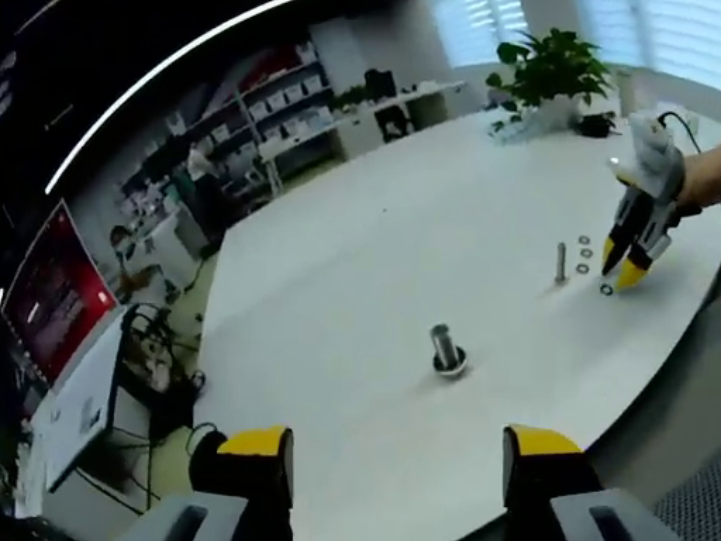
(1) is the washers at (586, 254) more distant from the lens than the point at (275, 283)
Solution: Nope
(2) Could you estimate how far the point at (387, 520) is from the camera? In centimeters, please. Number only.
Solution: 20.2
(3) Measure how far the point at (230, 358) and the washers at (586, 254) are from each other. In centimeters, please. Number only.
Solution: 60.9
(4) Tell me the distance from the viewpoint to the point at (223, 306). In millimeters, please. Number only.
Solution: 653
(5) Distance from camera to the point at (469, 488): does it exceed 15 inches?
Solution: Nope
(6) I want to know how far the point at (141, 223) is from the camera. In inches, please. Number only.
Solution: 148.2
